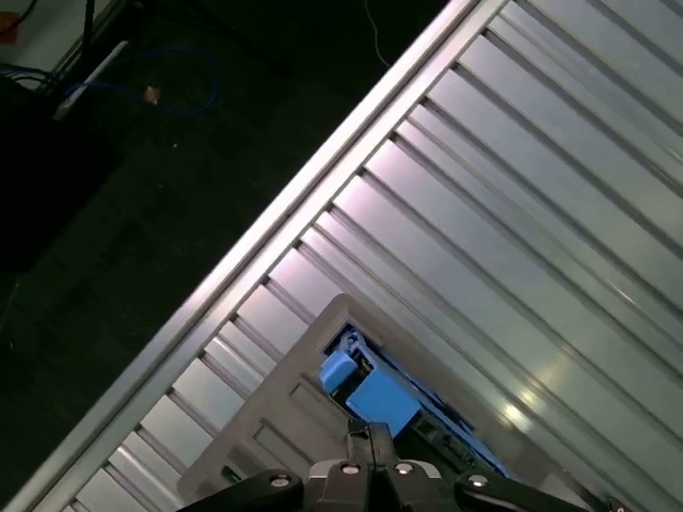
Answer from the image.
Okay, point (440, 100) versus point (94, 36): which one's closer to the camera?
Point (440, 100).
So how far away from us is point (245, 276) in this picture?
34.6 cm.
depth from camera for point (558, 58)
34.6 cm.
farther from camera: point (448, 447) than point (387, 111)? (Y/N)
N.
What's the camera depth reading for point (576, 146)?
34.4 cm.
